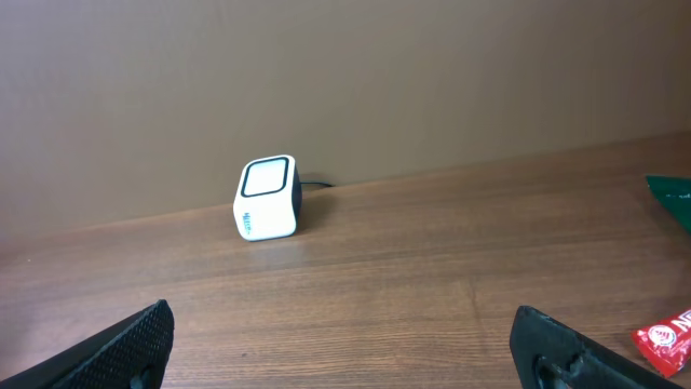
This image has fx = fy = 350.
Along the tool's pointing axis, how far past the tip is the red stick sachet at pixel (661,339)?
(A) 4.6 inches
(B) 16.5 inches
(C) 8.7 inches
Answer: A
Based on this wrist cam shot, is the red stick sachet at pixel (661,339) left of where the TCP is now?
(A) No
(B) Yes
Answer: A
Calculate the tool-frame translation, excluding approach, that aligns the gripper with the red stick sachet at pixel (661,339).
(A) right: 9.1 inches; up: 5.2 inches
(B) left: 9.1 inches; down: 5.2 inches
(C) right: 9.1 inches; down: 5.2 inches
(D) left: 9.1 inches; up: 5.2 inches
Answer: C
